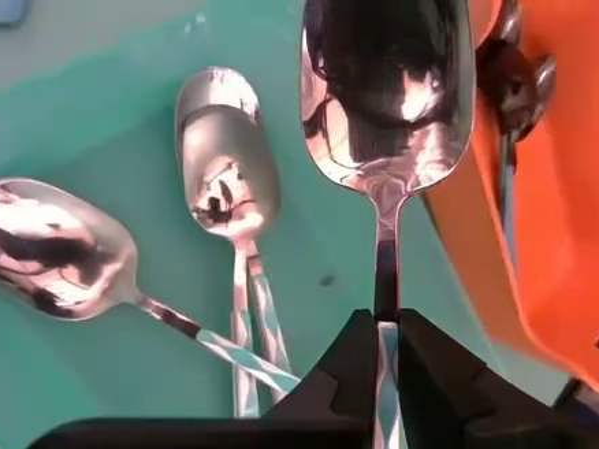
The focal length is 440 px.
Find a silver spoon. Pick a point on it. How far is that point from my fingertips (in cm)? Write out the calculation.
Where the fingertips would meet: pixel (383, 328), depth ≈ 11.0 cm
Silver spoon: pixel (223, 152), depth ≈ 15.8 cm
Forward = object depth - fingertip depth = 15.8 - 11.0 = 4.8 cm
Right of the fingertips ≈ -5.3 cm
Down from the fingertips ≈ -5.4 cm
Straight-line distance = sqrt(forward^2 + right^2 + down^2) = sqrt(4.8^2 + (-5.3)^2 + (-5.4)^2) = 9.0 cm
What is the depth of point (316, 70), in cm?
10.2
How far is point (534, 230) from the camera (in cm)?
29.7
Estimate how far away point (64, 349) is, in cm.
16.2
